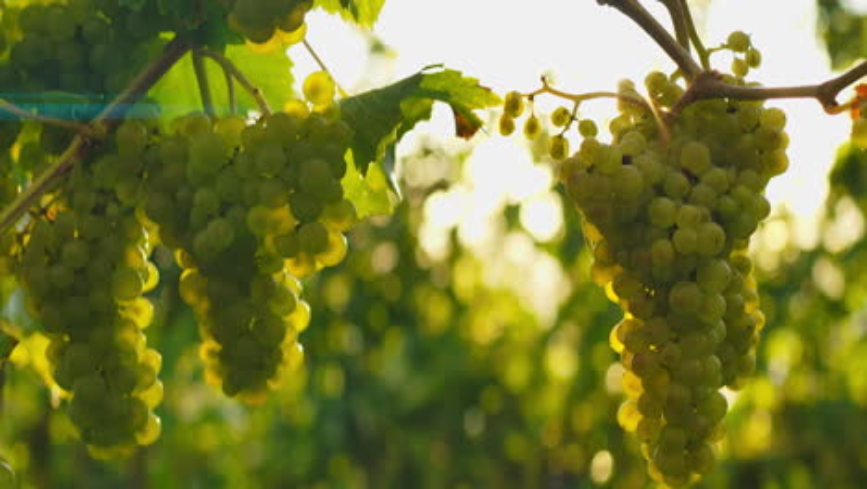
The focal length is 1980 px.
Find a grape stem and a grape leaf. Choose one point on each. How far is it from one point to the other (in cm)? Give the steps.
Grape stem: at (601, 95), depth ≈ 101.9 cm
Grape leaf: at (410, 110), depth ≈ 109.6 cm
Gap in the image plane ≈ 9.9 cm
Depth gap = 109.6 − 101.9 = 7.7 cm
Total distance = √(gap in the image plane² + depth gap²) = √(9.9² + 7.7²) = 12.5 cm
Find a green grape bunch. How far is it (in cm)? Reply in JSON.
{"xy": [251, 228], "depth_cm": 96.9}
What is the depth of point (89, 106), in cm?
104.7
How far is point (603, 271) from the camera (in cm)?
100.2
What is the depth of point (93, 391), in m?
1.004
